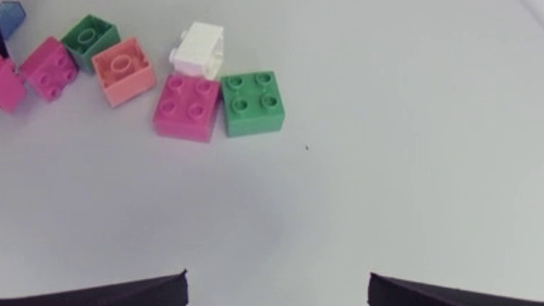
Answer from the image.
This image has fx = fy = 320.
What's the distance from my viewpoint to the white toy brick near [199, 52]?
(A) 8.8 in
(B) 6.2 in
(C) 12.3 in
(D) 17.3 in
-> B
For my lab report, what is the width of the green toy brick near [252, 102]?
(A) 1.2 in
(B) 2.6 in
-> A
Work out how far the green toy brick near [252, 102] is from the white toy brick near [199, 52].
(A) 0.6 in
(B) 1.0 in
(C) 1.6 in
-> C
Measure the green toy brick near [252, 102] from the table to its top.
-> 0.9 in
